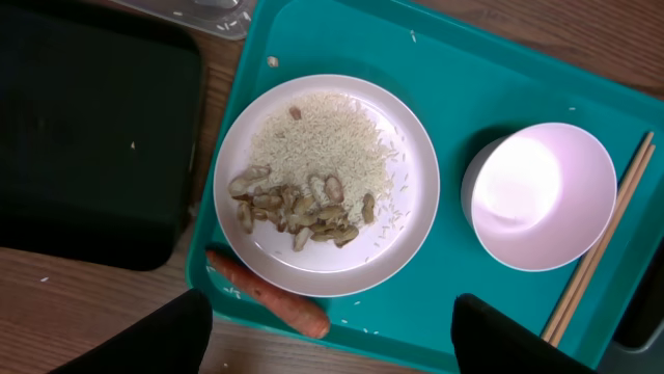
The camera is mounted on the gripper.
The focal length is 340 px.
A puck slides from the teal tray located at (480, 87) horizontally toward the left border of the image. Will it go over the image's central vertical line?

Yes

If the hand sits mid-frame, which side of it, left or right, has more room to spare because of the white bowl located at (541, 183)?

Left

